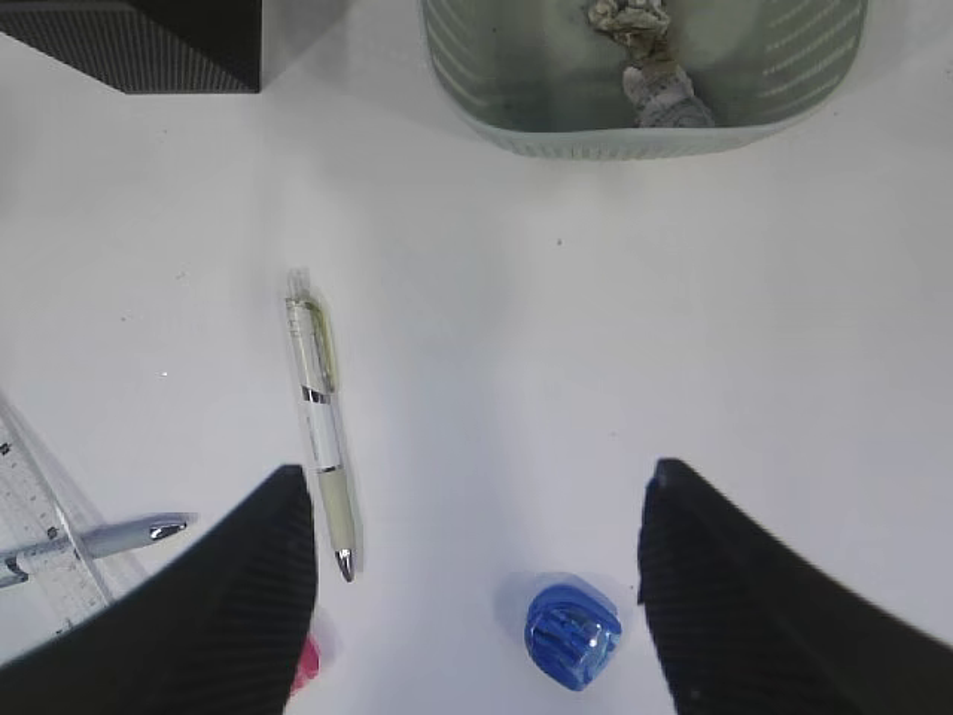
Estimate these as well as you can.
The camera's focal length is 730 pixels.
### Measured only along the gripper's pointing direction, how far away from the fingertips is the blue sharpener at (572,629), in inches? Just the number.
5.6

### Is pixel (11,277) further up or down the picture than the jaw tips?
Up.

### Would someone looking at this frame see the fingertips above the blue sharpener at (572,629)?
Yes.

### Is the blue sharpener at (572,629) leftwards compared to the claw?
No.

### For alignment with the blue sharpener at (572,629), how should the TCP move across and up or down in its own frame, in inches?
right by 1.8, down by 7.3

